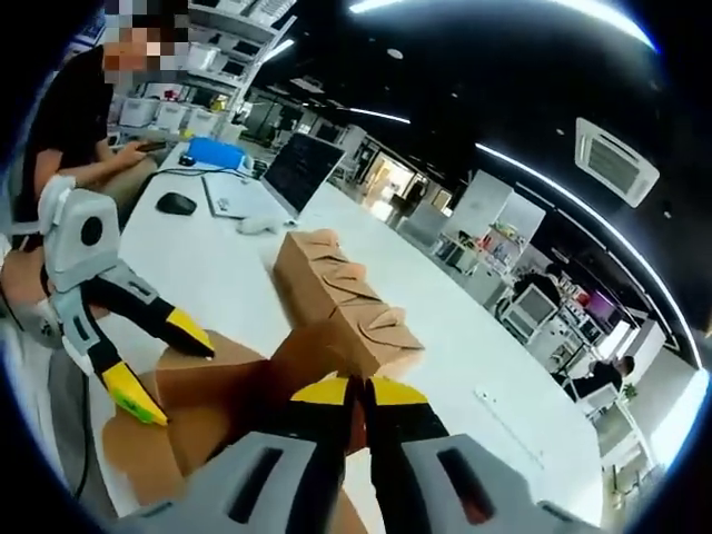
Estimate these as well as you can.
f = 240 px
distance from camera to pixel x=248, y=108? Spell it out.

Four hundred twenty-seven centimetres

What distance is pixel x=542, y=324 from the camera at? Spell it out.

One hundred ninety-four centimetres

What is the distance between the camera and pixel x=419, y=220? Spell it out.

Three hundred eleven centimetres

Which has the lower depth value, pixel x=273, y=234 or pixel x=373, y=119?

Pixel x=273, y=234

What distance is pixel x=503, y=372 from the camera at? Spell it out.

Fifty-two centimetres

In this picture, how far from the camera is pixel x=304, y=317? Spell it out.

Thirty-five centimetres

